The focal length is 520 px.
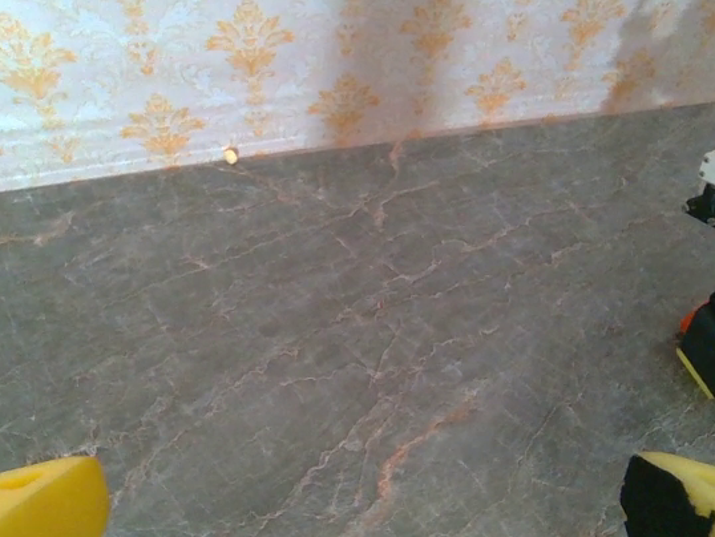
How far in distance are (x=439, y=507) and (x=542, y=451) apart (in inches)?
2.88

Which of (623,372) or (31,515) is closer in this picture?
(31,515)

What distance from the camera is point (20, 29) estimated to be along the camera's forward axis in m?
0.32

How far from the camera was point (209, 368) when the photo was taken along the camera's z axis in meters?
0.32

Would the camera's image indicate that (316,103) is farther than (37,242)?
Yes

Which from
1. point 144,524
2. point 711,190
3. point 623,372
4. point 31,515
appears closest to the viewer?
point 31,515

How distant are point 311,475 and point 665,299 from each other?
28.7 centimetres

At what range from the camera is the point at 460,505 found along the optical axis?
0.924ft

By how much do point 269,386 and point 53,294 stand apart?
6.23 inches

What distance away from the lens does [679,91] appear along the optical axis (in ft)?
1.79

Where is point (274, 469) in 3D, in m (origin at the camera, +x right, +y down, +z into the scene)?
(-0.046, 0.112, 0.285)

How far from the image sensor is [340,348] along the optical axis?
0.34 meters

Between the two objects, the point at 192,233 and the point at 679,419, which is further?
the point at 192,233

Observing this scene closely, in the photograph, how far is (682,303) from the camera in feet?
1.26

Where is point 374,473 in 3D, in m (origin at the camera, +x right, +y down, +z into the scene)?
(0.009, 0.115, 0.288)

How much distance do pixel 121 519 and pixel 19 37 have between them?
290 millimetres

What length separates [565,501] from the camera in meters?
0.29

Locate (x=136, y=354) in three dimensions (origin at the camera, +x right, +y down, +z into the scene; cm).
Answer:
(-13.7, 5.3, 32.0)

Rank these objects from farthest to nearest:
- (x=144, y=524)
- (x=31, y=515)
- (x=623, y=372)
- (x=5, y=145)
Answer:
(x=5, y=145)
(x=623, y=372)
(x=144, y=524)
(x=31, y=515)

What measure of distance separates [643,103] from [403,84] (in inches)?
10.96

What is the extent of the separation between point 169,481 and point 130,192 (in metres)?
0.23

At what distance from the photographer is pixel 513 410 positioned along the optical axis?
32.0 centimetres

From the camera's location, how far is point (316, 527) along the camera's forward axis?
10.56 inches
